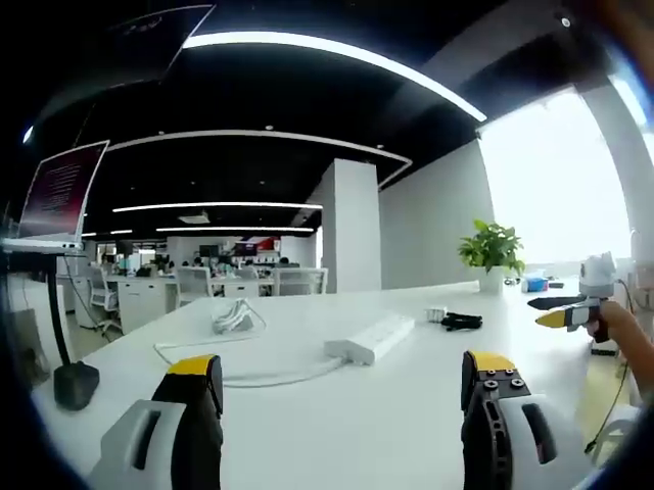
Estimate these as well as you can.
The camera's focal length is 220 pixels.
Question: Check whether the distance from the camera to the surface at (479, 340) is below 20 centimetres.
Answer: No.

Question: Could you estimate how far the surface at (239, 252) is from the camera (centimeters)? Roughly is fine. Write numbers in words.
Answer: Four hundred eighty-one centimetres.

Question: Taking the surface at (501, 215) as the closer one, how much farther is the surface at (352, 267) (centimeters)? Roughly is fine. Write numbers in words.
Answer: One hundred three centimetres.

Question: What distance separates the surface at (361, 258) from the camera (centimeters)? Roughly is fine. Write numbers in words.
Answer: Three hundred four centimetres.

